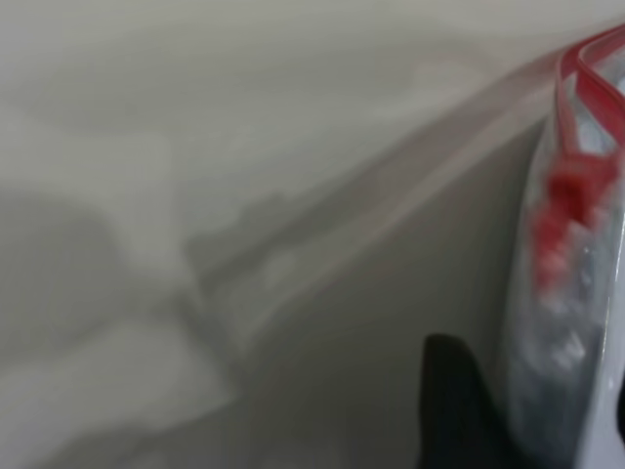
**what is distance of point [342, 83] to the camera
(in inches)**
6.2 inches

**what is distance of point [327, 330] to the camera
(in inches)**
5.8 inches

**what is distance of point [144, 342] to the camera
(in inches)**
4.5 inches

